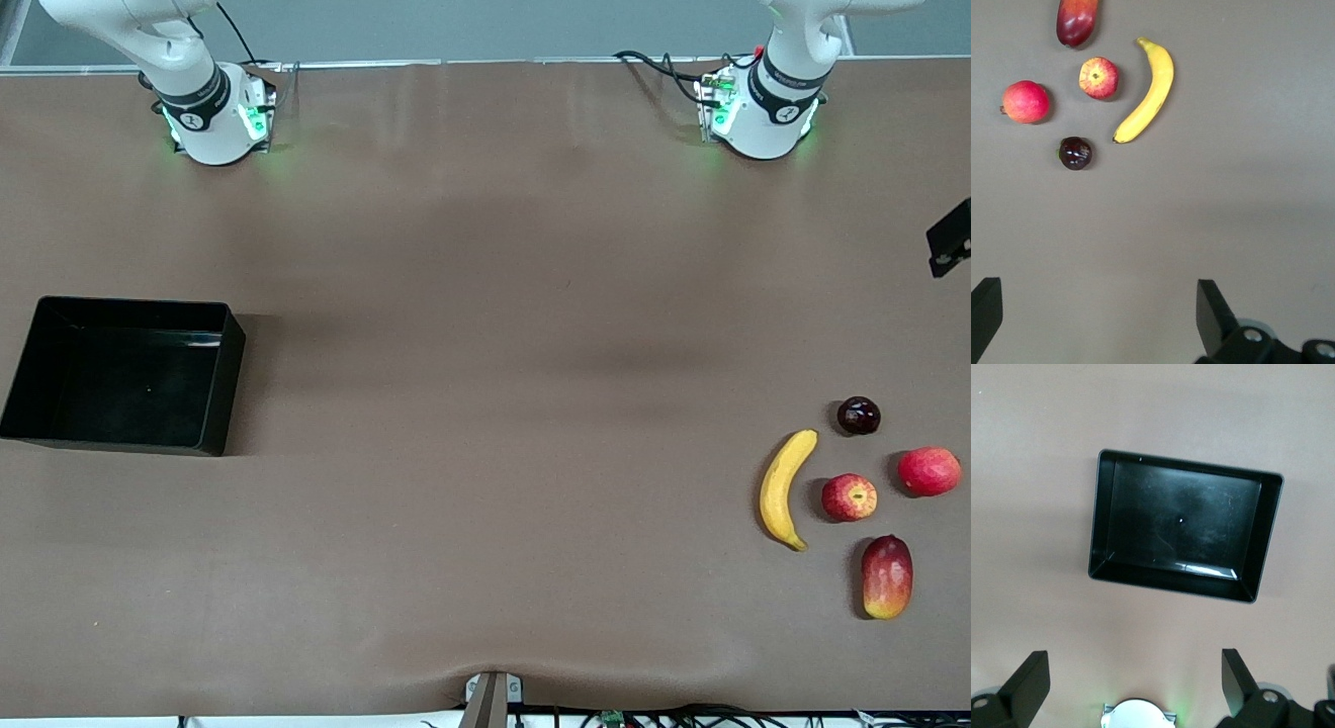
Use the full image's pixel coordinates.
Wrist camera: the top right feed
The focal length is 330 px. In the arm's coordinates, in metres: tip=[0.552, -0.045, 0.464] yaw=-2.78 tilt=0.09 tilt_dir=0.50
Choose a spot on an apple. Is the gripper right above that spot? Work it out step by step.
Apple: pixel (1098, 78)
Spot straight below the gripper: (1136, 178)
Gap right in the image: about -0.058 m
Gap up in the image: about 0.178 m
Image right, in the arm's axes = (cos(yaw), sin(yaw)) = (cos(-2.78), sin(-2.78)) = (-0.935, -0.354)
Image up, in the arm's axes = (-sin(yaw), cos(yaw)) = (0.354, -0.935)
Move = gap right * image right + gap up * image up = -0.058 * (-0.935, -0.354) + 0.178 * (0.354, -0.935) = (0.117, -0.146) m
Goal = tip + move = (0.552, -0.045) + (0.117, -0.146) = (0.669, -0.191) m
Distance to move = sqrt(0.117^2 + (-0.146)^2) = 0.187 m
Lined up (within 0.02 m)? 0.187 >= 0.02, so no
